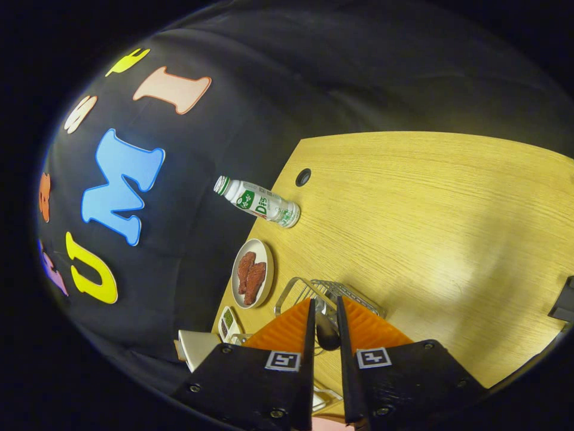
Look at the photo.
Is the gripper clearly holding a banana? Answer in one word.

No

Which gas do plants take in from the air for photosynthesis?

Plants take in carbon dioxide for photosynthesis.

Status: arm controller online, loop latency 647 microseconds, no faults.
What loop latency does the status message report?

647 microseconds

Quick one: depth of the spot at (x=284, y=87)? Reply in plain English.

That's 0.558m.

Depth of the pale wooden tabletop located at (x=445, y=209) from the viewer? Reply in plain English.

0.188m from the camera.

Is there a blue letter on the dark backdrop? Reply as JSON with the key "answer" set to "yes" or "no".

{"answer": "yes"}

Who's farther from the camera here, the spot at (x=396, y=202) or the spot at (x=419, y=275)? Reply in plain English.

I'd go with the spot at (x=396, y=202).

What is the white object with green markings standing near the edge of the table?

It is a bottle.

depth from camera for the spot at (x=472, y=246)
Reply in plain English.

Depth: 0.143m.

